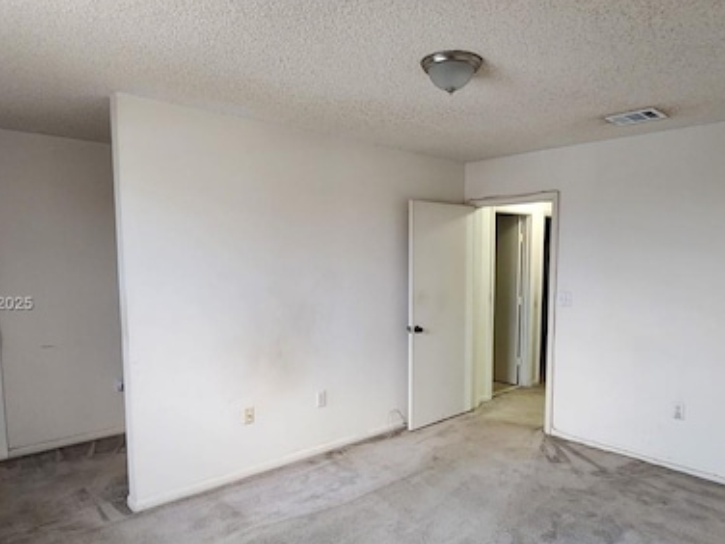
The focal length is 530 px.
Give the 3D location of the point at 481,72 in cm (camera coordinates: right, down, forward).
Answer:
(58, -94, 253)

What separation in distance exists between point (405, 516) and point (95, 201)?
335cm

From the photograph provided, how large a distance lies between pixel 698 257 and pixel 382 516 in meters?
2.61

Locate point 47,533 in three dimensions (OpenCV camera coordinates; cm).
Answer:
(-165, 139, 285)

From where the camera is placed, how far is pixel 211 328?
11.0ft

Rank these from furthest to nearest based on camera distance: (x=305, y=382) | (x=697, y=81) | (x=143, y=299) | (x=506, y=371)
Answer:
1. (x=506, y=371)
2. (x=305, y=382)
3. (x=143, y=299)
4. (x=697, y=81)

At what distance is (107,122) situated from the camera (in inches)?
146

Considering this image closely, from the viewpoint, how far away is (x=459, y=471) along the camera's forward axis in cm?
349

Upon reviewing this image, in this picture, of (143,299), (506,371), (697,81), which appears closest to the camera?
(697,81)

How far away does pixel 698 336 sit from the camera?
3.32 meters

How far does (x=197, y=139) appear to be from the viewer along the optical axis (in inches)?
129

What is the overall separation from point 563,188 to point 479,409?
2.21 meters

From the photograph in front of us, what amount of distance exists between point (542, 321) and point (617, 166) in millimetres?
2760

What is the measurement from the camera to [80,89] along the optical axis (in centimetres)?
297

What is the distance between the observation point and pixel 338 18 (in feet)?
6.67

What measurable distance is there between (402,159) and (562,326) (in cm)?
188

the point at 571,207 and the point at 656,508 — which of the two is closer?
the point at 656,508

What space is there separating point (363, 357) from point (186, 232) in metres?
1.68

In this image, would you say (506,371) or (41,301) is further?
(506,371)

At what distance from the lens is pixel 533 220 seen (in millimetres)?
5851

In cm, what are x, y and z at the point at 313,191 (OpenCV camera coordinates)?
(-33, -56, 383)

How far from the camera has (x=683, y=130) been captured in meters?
3.40

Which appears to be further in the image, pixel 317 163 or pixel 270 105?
pixel 317 163
